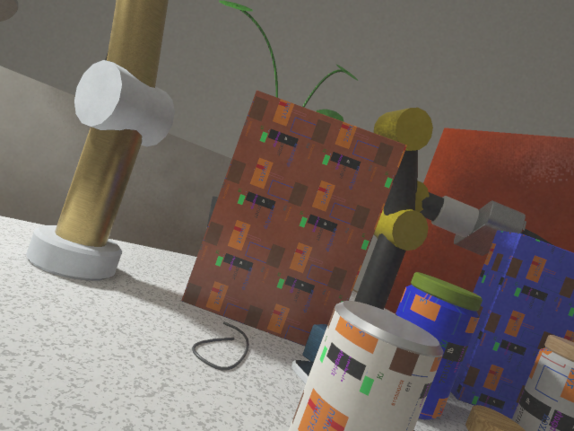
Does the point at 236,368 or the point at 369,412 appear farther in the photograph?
the point at 236,368

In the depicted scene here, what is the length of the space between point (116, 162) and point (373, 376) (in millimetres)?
362

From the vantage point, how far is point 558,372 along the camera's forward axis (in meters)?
0.418

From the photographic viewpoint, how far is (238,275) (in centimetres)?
49.4

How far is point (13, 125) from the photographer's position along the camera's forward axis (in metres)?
0.684

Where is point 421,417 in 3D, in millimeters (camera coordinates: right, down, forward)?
(135, 202, 404)

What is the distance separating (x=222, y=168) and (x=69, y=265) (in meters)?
0.522

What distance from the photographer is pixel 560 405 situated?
1.351 feet

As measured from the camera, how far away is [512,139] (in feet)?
3.162

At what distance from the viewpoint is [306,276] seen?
49.3 centimetres

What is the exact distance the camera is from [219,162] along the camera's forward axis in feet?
3.004

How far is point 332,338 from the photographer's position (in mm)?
257

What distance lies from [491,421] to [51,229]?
52.3 centimetres

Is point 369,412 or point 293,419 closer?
point 369,412

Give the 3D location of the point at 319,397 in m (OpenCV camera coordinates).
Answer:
(0.020, 0.113, 0.251)

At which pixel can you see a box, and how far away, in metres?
(292, 219), 0.490 metres

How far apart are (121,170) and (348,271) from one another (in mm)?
292

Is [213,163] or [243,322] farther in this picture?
[213,163]
